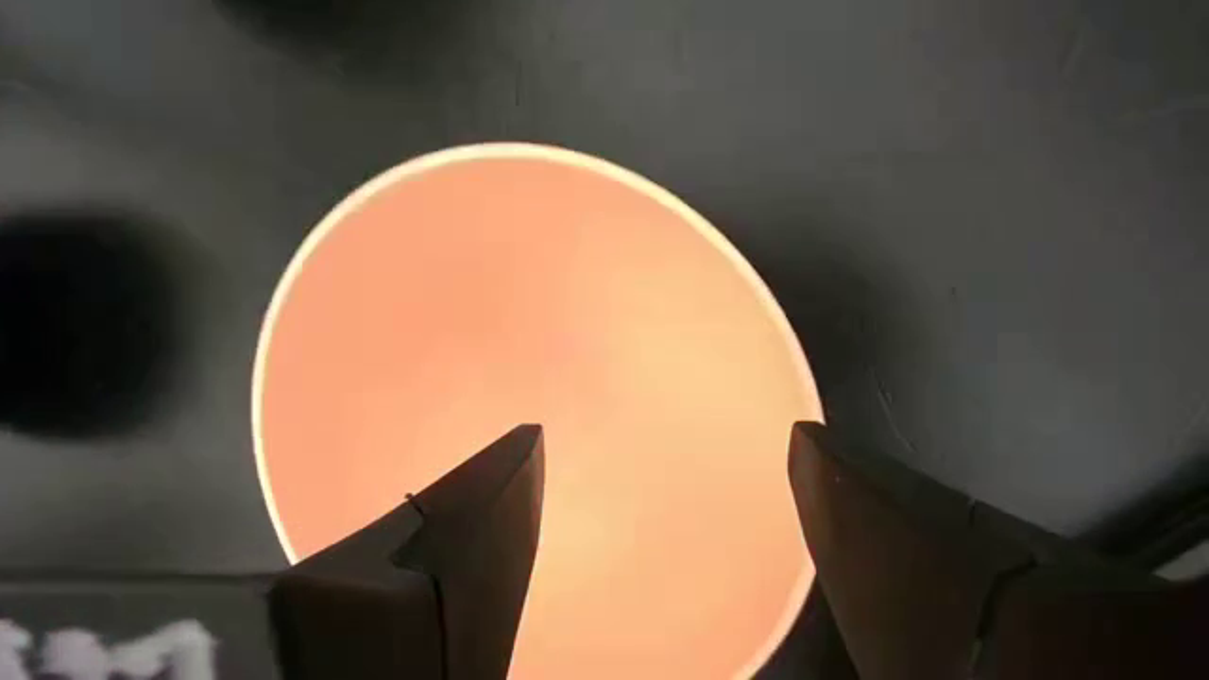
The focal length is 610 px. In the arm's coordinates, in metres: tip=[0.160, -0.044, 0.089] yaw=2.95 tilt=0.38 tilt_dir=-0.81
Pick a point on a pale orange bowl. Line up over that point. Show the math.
Pale orange bowl: pixel (514, 291)
Spot straight below the gripper: (724, 368)
Error right in the image ~ -0.062 m
Error up in the image ~ 0.023 m
Image right, in the arm's axes = (cos(yaw), sin(yaw)) = (cos(2.95), sin(2.95)) = (-0.982, 0.190)
Image up, in the arm's axes = (-sin(yaw), cos(yaw)) = (-0.190, -0.982)
Move = error right * image right + error up * image up = -0.062 * (-0.982, 0.190) + 0.023 * (-0.190, -0.982) = (0.057, -0.034) m
Goal = tip + move = (0.160, -0.044) + (0.057, -0.034) = (0.217, -0.078) m
Length of the move = sqrt(0.057**2 + (-0.034)**2) = 0.066 m
Already lined up (within 0.02 m)? 0.066 >= 0.02, so no
